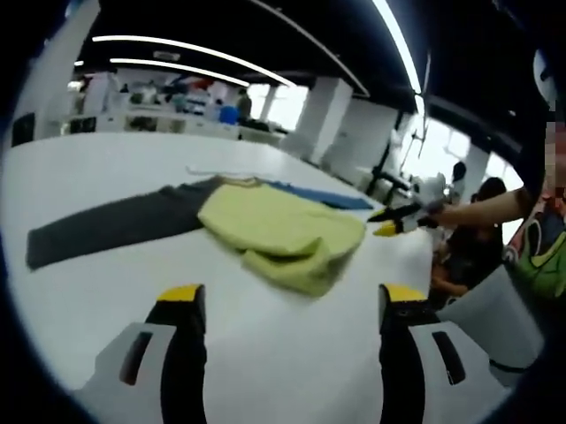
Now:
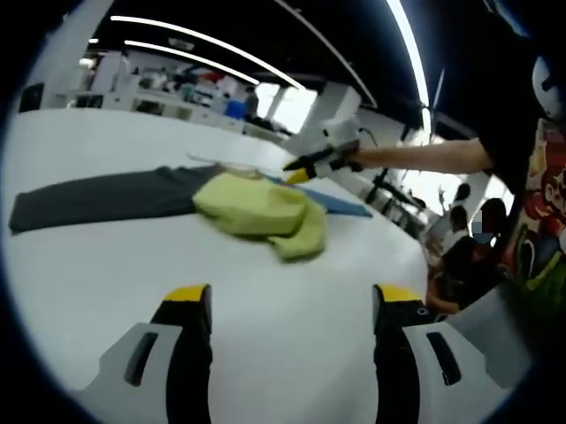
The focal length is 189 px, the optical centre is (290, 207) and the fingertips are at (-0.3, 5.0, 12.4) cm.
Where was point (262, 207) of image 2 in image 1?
[264, 215]
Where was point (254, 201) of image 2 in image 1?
[256, 210]
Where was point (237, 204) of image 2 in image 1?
[240, 215]
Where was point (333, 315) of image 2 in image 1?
[339, 315]
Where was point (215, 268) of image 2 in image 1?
[220, 282]
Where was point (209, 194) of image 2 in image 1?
[212, 209]
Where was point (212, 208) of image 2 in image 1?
[217, 223]
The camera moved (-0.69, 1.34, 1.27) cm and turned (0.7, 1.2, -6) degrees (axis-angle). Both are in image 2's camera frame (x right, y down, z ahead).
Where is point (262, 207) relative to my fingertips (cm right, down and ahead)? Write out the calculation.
Same point in image 1: (264, 215)
Lens distortion: small
Without the rotation = (264, 215) rotated by (-0.7, -1.2, 6) degrees = (259, 214)
Parallax in y = 214 − 207 = 7 px, too small to triangulate
Depth ≈ 32.4 cm
Right of the camera = (x − centre x) × depth ÷ focal length = (262 − 290) × 32.4 ÷ 189 = -4.8 cm
Down from the camera = (y − centre y) × depth ÷ focal length = (207 − 207) × 32.4 ÷ 189 = 0.0 cm
From the fingertips = (right, down, depth) − fingertips = (-4.8, 0.0, 32.4) − (-0.3, 5.0, 12.4) = (-4.5, -5.0, 20.0) cm
Would the fingertips close on that exact spot? no
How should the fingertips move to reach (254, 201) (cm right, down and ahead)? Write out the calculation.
Same point in image 1: (256, 210)
Lens distortion: small
Without the rotation = (256, 210) rotated by (-0.7, -1.2, 6) degrees = (252, 209)
Parallax in y = 209 − 201 = 8 px, too small to triangulate
Depth ≈ 33.0 cm
Right of the camera ≈ -6.4 cm
Down from the camera ≈ -0.9 cm
From the fingertips = (right, down, depth) − fingertips = (-6.4, -0.9, 33.0) − (-0.3, 5.0, 12.4) = (-6.1, -5.9, 20.6) cm
Would the fingertips close on that exact spot? no
